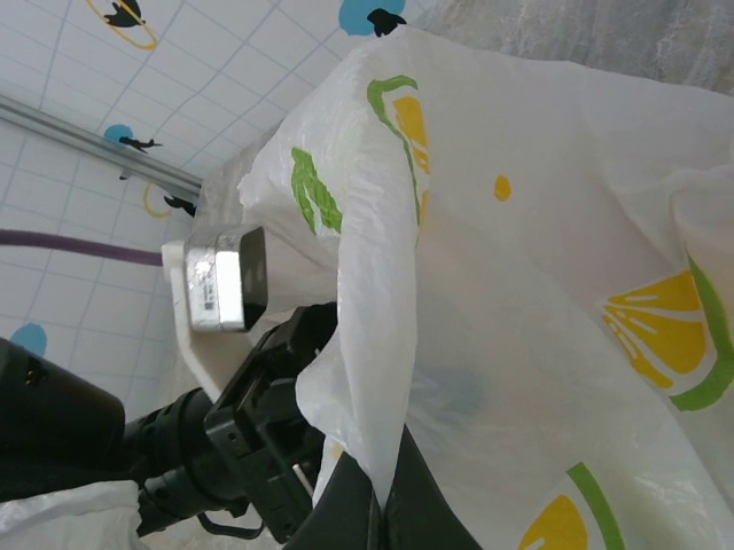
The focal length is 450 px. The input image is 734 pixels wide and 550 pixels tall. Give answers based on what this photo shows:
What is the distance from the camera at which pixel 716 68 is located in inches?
9.90

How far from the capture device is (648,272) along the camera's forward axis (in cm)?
23.0

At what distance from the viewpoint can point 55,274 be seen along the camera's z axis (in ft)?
2.46

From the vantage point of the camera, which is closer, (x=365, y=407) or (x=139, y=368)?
(x=365, y=407)

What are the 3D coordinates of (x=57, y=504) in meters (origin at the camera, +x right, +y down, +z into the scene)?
(-0.124, 0.091, 0.176)

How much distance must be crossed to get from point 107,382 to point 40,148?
1.381 feet

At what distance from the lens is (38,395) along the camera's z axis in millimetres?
171

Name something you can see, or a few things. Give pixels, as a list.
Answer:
- bag (551, 287)

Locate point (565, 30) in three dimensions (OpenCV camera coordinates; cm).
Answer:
(14.8, -18.6, 33.7)

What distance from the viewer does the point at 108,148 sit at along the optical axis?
2.678 feet

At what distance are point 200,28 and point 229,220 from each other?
0.917 ft

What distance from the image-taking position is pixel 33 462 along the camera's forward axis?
0.549ft

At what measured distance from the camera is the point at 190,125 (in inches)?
29.85

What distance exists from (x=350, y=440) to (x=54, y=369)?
0.547 ft

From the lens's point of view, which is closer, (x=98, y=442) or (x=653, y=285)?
(x=98, y=442)

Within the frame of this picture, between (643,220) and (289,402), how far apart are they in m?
0.20

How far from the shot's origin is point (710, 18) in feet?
0.86

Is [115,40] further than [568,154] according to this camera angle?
Yes
